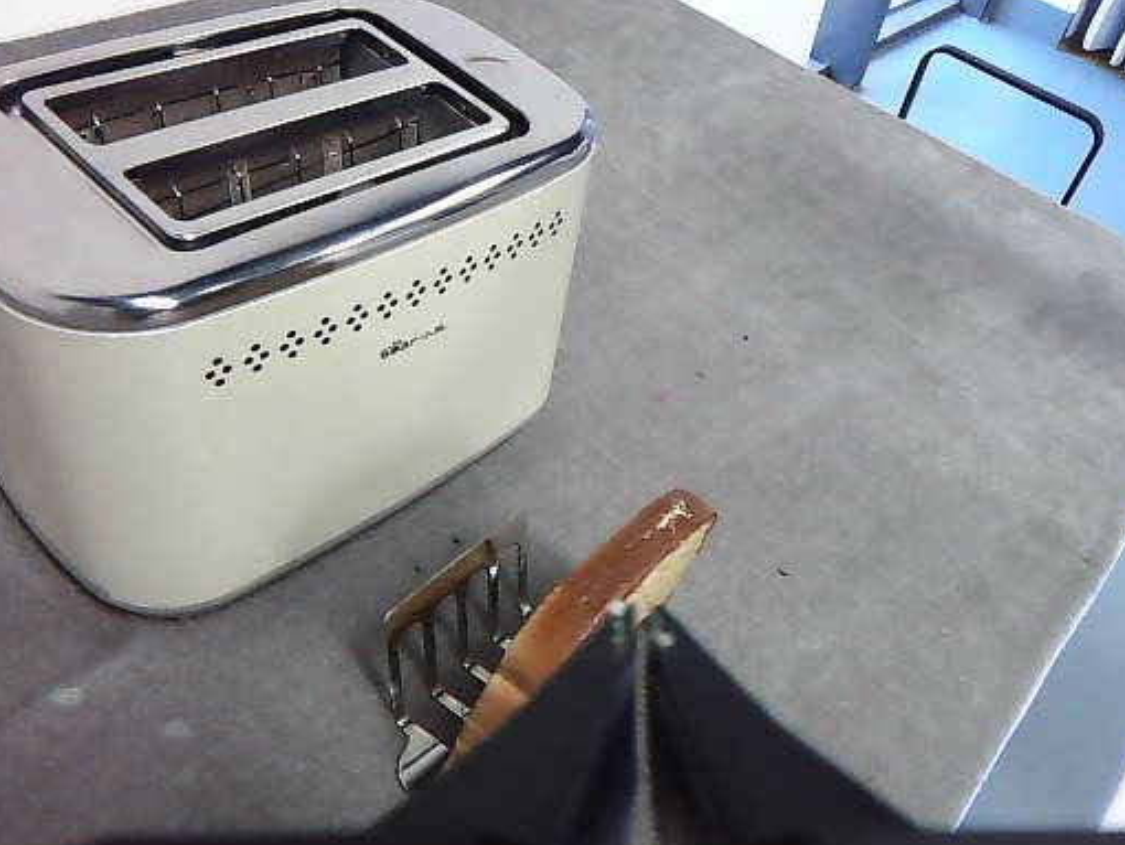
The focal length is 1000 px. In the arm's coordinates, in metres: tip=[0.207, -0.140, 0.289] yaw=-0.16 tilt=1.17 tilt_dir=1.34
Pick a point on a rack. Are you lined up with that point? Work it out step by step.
Rack: at (451, 638)
Where the gripper would land, going straight down: below the image
Error right in the image: about -0.044 m
Error up in the image: about 0.184 m
Image right, in the arm's axes = (cos(yaw), sin(yaw)) = (cos(-0.16), sin(-0.16)) = (0.987, -0.159)
Image up, in the arm's axes = (-sin(yaw), cos(yaw)) = (0.159, 0.987)
Move = error right * image right + error up * image up = -0.044 * (0.987, -0.159) + 0.184 * (0.159, 0.987) = (-0.014, 0.189) m
Target = tip + move = (0.207, -0.140) + (-0.014, 0.189) = (0.193, 0.049) m
Length of the move = sqrt((-0.014)^2 + 0.189^2) = 0.190 m
Lined up (within 0.02 m)? 0.190 >= 0.02, so no
